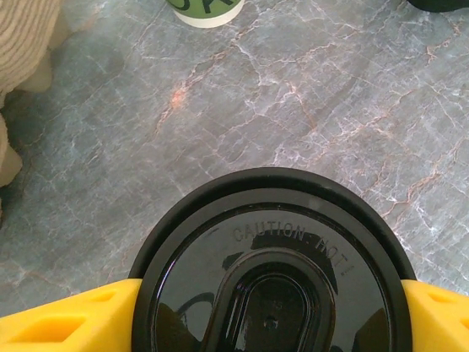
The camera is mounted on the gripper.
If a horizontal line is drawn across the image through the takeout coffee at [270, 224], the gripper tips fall below it.
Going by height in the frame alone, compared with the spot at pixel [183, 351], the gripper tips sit higher.
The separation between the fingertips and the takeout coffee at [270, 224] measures 22 millimeters.
